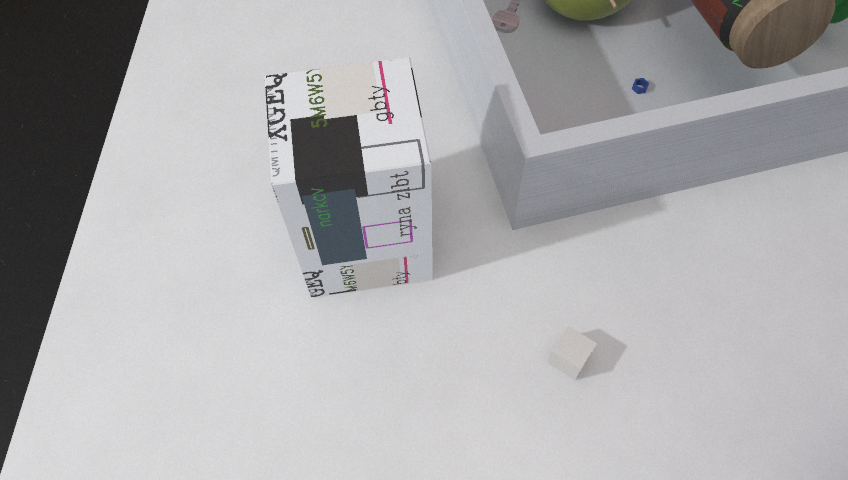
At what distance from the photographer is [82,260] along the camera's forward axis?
0.442 meters

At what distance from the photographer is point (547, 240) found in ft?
1.456

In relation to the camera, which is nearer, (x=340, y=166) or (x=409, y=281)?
(x=340, y=166)

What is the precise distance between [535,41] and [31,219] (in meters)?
1.051

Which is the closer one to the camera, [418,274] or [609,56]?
[418,274]

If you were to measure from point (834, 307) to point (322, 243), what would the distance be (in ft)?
0.968

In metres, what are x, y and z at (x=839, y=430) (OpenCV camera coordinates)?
(0.220, 0.101, 0.384)

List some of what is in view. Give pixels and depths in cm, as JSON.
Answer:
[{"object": "key", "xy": [507, 18], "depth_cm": 52.8}]

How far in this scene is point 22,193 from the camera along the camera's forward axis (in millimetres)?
1272

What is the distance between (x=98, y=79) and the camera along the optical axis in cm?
140.0

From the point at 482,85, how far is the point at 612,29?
0.147 metres

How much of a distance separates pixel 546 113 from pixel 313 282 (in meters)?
0.198

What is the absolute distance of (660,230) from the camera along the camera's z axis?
0.446 m

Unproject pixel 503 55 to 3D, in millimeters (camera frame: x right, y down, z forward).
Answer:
(46, -106, 419)

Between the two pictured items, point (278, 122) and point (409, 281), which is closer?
point (278, 122)

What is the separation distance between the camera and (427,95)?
1.646 ft

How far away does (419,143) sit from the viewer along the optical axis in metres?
0.333

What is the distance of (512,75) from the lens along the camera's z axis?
1.348 feet
